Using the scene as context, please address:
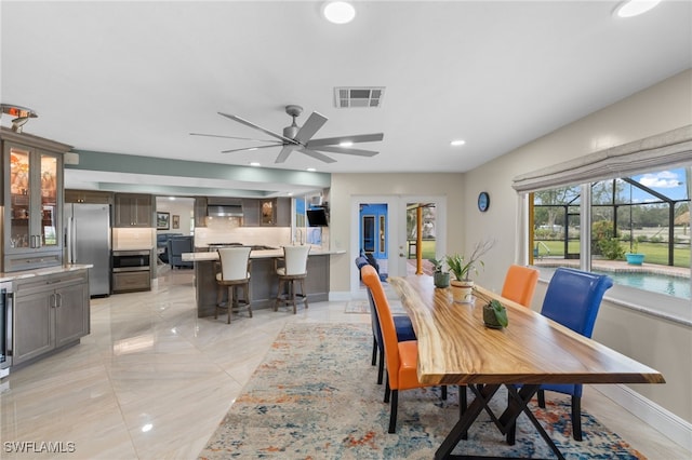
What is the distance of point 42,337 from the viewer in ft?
9.84

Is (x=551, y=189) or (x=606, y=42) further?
(x=551, y=189)

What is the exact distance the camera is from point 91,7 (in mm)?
1407

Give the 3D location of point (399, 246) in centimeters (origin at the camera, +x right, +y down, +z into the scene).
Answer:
(105, 33, 573)

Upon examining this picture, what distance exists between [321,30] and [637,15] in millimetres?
1601

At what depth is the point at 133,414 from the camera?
222 cm

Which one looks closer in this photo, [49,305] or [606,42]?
[606,42]

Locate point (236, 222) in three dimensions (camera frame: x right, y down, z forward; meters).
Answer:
(-3.11, -0.20, 8.28)

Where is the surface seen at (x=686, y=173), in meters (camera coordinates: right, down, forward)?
(2.47, -0.41, 2.12)

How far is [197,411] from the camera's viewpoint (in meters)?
2.25

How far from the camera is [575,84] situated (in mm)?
2148

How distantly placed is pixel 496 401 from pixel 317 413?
1.47 metres

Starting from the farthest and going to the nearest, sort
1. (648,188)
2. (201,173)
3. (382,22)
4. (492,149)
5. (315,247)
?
1. (315,247)
2. (201,173)
3. (492,149)
4. (648,188)
5. (382,22)

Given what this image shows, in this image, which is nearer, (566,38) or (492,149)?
(566,38)

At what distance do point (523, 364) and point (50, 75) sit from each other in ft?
11.2

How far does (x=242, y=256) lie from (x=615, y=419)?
429 centimetres

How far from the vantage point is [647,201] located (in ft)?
7.97

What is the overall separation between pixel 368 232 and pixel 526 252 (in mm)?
2846

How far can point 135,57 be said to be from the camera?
1.82 m

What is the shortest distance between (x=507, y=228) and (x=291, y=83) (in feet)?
11.5

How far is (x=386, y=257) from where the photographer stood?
5.87m

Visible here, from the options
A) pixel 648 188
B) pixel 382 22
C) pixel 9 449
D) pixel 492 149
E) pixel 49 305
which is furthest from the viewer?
pixel 492 149

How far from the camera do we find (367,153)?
297 centimetres
